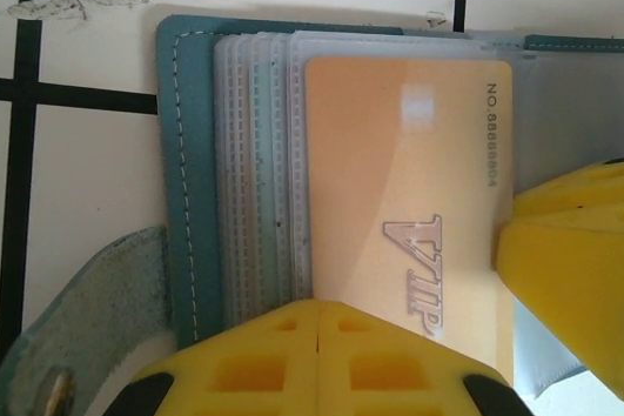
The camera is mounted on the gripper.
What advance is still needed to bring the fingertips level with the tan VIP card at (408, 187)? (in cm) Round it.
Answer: 2cm
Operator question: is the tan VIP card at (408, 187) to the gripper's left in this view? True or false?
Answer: false
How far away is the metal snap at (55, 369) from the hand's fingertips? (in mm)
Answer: 47mm
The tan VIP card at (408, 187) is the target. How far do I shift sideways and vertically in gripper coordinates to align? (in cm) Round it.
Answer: right by 2cm / up by 2cm
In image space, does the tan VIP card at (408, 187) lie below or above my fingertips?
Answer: above
